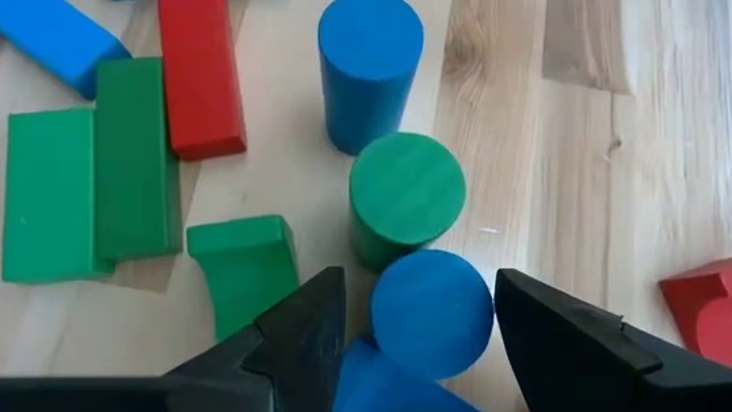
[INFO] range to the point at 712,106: 18cm.
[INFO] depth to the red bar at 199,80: 17cm.
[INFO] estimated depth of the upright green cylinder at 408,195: 11cm.
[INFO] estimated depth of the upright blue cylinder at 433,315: 10cm.
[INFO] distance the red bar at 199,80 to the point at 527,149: 13cm.
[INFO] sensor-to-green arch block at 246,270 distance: 15cm.
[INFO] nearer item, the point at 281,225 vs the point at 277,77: The point at 281,225.
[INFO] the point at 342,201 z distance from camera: 17cm.
